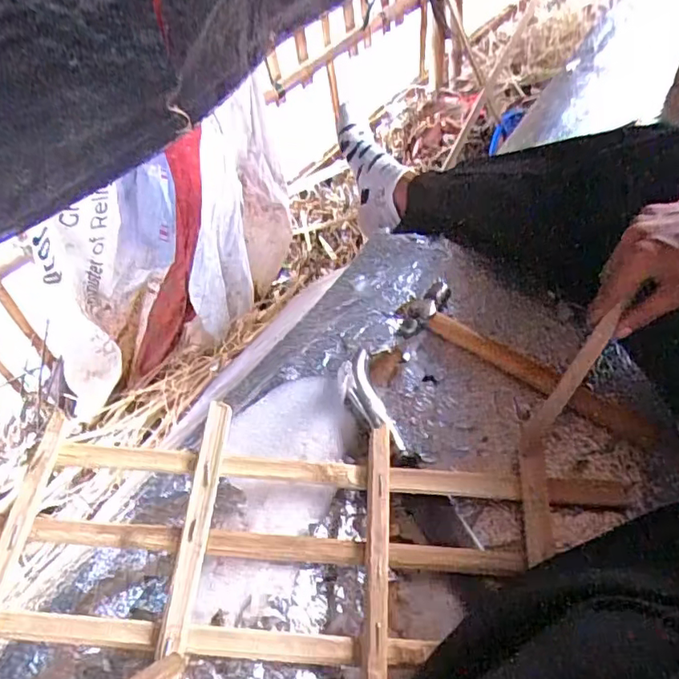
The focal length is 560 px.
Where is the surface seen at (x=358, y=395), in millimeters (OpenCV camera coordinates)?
(19, 54, 542)

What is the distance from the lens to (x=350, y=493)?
1.661ft

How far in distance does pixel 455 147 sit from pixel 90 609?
4.381ft

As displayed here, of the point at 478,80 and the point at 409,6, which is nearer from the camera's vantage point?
the point at 409,6

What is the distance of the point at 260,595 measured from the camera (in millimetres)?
442

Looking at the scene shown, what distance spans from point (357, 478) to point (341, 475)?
1.5cm

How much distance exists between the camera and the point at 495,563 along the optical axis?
1.501 ft

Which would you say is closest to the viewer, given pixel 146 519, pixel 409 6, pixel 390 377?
pixel 146 519

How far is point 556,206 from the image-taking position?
0.63 meters

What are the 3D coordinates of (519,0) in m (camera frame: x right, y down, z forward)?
(0.601, -1.129, 1.885)

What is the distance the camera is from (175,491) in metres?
0.52

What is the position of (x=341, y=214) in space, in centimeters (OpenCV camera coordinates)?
(0.7, -33.4, 150.9)

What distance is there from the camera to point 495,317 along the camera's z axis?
2.045 feet

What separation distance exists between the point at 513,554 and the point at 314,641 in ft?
0.58

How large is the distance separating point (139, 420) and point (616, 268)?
96.7 centimetres

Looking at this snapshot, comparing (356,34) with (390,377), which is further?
(356,34)

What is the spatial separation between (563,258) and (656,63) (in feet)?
2.02

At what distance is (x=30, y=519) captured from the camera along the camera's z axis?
0.46 meters

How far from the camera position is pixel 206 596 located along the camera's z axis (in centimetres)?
44.4

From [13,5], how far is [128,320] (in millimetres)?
663

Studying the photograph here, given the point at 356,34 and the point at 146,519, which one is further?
the point at 356,34

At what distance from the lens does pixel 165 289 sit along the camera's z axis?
3.669ft

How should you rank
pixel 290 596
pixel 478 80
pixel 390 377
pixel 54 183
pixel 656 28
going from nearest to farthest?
pixel 290 596, pixel 390 377, pixel 54 183, pixel 656 28, pixel 478 80
